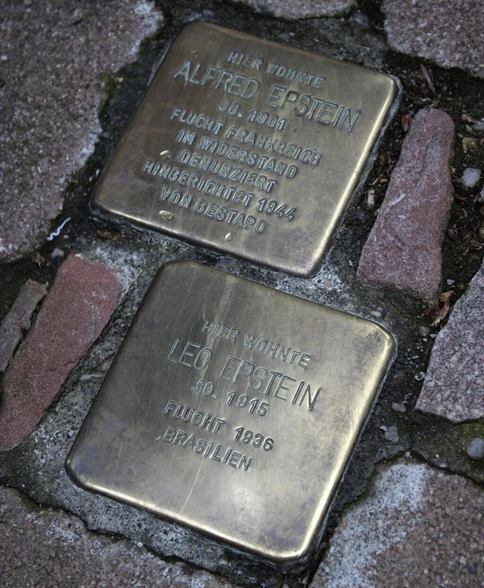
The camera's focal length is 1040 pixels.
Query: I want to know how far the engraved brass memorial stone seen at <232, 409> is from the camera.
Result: Estimated at 0.389 meters.
